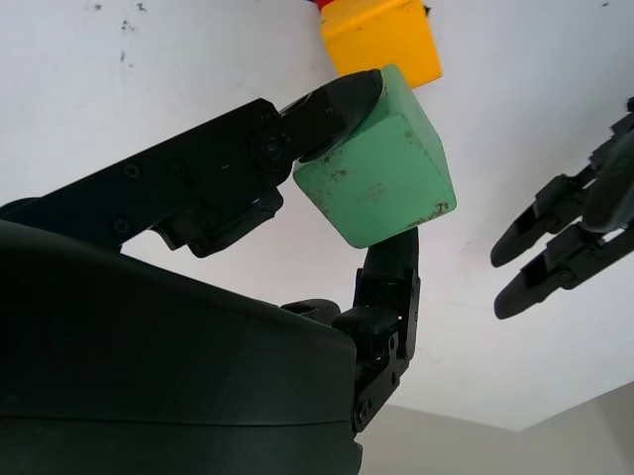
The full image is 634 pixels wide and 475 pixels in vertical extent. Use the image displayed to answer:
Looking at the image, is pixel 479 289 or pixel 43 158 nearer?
pixel 43 158

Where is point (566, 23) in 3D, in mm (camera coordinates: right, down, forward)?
(166, -149, 266)

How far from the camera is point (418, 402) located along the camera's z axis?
28.38 inches

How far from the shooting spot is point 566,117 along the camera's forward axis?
315 millimetres

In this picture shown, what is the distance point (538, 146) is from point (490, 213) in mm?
79

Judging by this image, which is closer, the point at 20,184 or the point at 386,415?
the point at 20,184

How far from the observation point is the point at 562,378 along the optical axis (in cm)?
64.7

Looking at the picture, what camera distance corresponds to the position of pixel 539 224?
0.305 metres

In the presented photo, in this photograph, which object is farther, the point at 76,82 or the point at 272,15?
the point at 76,82

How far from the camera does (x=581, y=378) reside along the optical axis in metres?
0.645

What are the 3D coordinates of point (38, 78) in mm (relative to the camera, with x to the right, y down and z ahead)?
(-226, -126, 304)

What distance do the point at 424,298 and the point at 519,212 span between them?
0.162 m

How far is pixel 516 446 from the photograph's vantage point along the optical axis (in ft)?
2.769

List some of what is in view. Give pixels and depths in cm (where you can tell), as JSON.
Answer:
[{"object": "green block", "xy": [376, 175]}, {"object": "yellow block", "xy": [382, 43], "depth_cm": 23.7}]

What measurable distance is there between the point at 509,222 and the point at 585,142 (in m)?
0.100

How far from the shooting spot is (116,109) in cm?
32.1

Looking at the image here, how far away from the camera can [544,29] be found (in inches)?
10.58

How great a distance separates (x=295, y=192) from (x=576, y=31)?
0.829 ft
